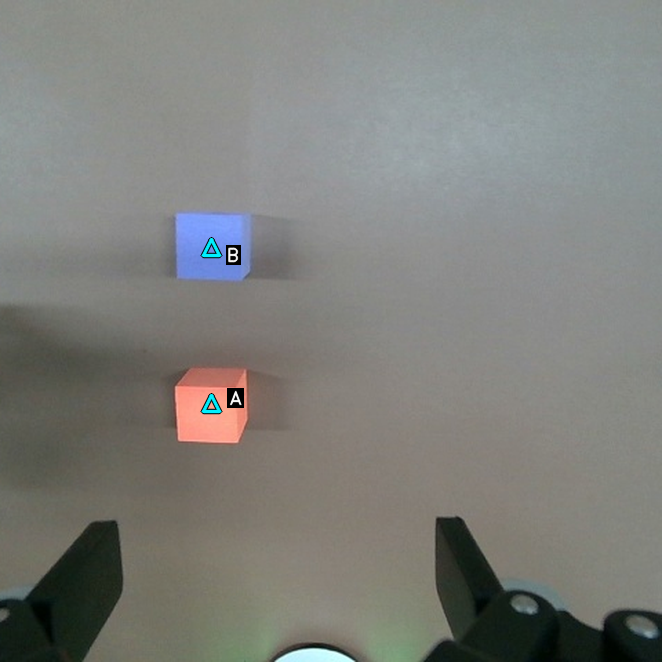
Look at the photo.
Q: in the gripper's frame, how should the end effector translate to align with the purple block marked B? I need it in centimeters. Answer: Jog 7.9 centimeters left and 10.0 centimeters up.
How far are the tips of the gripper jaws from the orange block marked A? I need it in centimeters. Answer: I estimate 37.9 centimeters.
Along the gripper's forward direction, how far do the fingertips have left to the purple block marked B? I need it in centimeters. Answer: Something like 33.9 centimeters.
